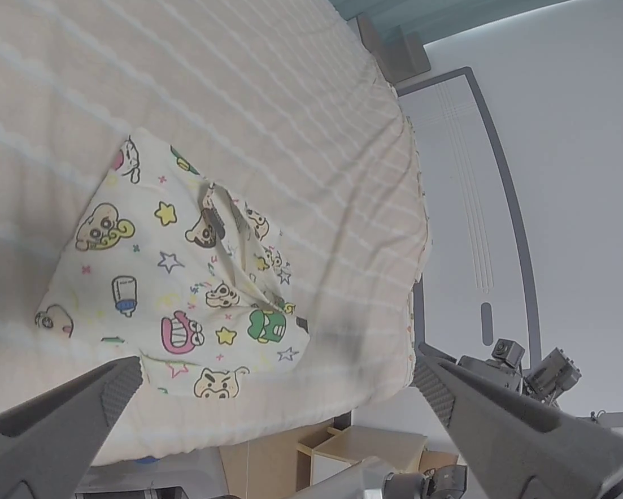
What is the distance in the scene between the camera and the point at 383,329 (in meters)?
0.805

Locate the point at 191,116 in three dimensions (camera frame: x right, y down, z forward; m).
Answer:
(-0.160, -0.178, 0.348)

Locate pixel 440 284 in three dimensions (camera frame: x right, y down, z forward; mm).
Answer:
(518, 145, 1139)

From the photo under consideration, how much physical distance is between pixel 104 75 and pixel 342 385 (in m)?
0.675

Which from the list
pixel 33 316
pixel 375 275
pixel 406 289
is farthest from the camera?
pixel 406 289

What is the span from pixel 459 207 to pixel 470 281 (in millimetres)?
311

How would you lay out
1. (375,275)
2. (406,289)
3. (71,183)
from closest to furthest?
(71,183)
(375,275)
(406,289)

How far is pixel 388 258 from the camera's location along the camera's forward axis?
0.853m

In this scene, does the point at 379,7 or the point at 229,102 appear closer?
the point at 229,102

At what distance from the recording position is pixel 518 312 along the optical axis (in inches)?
37.52

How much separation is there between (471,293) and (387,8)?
5.072 ft

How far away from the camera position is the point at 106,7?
0.771 ft

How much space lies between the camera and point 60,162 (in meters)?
0.206

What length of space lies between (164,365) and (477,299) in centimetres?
111.1

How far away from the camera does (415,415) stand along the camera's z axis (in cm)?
112.8

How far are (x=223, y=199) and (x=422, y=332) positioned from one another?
1064 millimetres

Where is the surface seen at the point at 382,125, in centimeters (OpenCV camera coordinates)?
(25.3, -42.1, 95.1)

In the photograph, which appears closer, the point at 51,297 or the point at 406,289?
the point at 51,297

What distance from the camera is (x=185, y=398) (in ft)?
0.980

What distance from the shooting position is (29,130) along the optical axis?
7.04 inches

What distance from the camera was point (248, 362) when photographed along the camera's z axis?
0.311m

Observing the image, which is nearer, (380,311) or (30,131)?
(30,131)

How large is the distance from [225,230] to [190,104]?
205 mm
